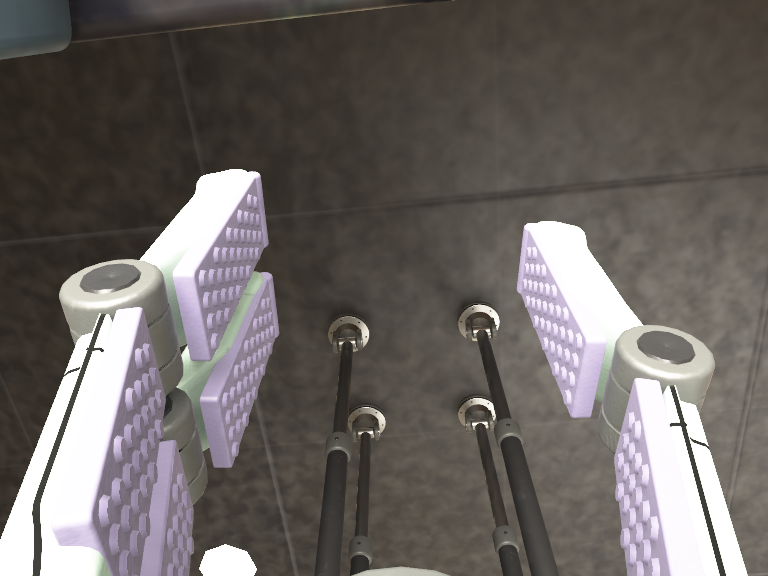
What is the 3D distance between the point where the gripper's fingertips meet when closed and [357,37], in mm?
1102

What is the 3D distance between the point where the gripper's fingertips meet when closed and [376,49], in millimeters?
1101

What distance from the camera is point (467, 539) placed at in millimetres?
1676

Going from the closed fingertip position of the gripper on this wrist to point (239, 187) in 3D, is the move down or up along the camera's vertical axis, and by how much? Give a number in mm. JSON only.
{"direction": "up", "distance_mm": 22}

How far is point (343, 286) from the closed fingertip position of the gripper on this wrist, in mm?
1218

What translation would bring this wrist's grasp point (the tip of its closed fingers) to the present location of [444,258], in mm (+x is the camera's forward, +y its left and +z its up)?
(1185, -130, 65)

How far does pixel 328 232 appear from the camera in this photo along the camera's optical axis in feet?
4.24

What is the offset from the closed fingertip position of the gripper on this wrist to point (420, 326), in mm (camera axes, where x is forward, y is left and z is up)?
(1257, -82, -88)

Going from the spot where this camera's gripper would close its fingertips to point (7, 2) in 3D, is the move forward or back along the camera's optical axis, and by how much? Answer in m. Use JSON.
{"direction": "forward", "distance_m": 0.107}

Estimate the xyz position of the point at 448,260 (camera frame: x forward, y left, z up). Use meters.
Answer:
(1.320, -0.141, 0.060)

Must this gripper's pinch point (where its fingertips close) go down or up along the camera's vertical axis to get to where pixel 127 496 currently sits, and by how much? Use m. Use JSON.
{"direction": "down", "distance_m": 0.023}

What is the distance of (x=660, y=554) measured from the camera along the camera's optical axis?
68 mm

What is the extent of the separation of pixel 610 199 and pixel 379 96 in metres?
0.53

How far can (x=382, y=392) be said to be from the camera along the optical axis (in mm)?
1468

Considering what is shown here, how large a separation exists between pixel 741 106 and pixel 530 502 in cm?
88.4

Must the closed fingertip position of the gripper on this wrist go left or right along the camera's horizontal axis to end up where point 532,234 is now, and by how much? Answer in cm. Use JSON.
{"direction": "right", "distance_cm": 3.1}

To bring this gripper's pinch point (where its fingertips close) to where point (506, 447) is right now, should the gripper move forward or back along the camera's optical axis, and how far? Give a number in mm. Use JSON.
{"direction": "forward", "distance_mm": 836}

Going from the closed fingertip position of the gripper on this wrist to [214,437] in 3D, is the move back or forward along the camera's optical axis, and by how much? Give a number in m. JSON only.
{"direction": "back", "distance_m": 0.020}

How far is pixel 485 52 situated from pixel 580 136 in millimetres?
255

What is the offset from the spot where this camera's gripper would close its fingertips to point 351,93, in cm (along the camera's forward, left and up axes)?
(103.8, 6.6, 37.9)
